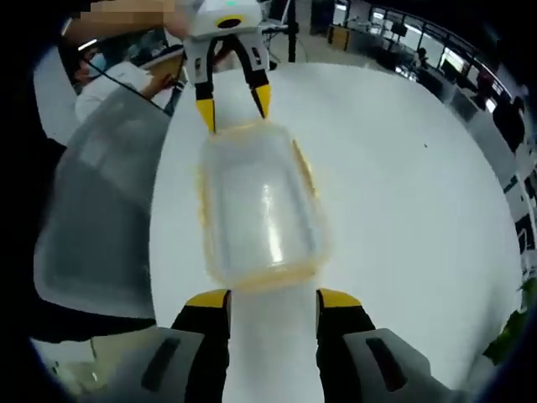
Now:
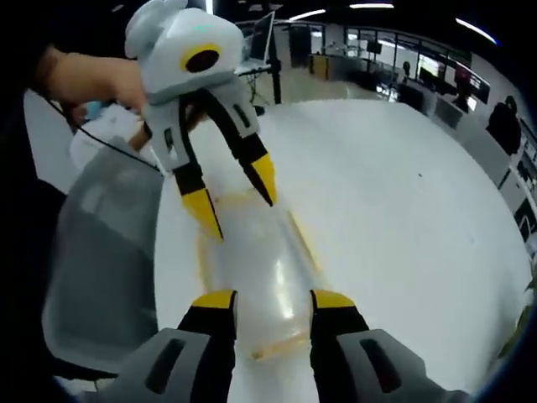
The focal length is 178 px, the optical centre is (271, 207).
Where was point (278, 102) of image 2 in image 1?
[291, 60]
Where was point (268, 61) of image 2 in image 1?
[285, 22]
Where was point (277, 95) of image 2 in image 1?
[291, 53]
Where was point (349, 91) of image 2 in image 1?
[367, 66]
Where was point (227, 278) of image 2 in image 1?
[224, 207]
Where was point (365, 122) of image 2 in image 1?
[377, 90]
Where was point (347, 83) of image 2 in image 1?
[366, 58]
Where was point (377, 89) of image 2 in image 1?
[397, 69]
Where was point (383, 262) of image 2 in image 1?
[381, 212]
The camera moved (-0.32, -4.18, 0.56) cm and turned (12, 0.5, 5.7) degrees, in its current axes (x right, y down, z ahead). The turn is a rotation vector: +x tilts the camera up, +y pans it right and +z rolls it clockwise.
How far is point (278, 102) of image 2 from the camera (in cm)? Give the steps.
Same point in image 1: (291, 60)
Lens distortion: too large to triangulate
Depth by eye: about 81.0 cm
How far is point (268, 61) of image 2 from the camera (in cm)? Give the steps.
Same point in image 1: (285, 22)
Lens distortion: too large to triangulate
Depth by eye: about 50.3 cm
